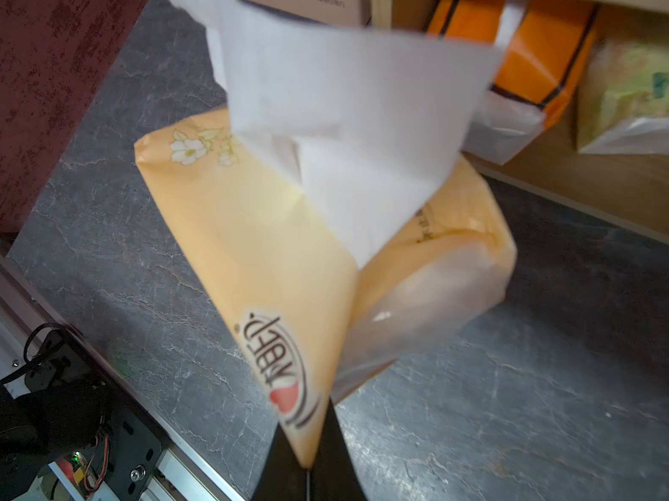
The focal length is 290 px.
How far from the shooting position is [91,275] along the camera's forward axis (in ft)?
1.090

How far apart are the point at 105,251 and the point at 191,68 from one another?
0.247 metres

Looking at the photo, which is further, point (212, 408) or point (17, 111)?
point (17, 111)

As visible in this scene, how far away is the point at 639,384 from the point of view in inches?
9.17

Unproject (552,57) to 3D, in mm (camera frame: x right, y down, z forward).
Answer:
(128, -108, 182)

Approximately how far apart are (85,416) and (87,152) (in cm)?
31.6

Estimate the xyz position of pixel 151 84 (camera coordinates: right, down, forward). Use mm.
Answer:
(-251, -212, 363)

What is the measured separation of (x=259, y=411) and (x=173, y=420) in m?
0.099

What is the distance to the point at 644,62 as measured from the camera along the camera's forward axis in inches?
7.68

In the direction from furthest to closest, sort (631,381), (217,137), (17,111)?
(17,111), (631,381), (217,137)

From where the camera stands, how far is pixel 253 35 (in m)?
0.062

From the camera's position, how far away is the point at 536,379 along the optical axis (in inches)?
9.57

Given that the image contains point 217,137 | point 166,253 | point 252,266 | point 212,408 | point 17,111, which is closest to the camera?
point 252,266

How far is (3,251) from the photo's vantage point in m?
0.374

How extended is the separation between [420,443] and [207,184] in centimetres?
25.6

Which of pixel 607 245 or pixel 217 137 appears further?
pixel 607 245

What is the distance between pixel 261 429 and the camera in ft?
0.890

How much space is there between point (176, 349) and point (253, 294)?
11.01 inches

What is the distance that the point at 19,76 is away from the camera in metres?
0.348

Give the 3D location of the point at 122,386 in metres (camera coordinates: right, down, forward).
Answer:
(-0.240, 0.144, 0.303)

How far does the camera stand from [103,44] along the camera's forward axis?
1.371 feet

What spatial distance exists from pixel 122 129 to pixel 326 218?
0.424 meters

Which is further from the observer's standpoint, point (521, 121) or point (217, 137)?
point (521, 121)
